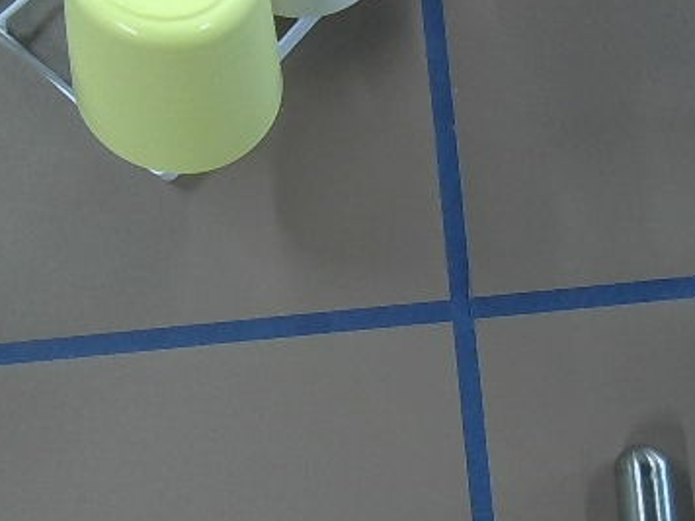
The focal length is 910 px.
### Estimate how far from the lens point (328, 237) is. Give it in cm. Digits only.
41.9

### Depth to point (94, 289), please. Give it in cm. Digits only.
42.8

### What's the depth of point (537, 492) in this frame in cm? Digits only.
39.6

### How far apart are point (502, 143) and point (520, 402) in real space, point to point in cm? Digits only.
11.9

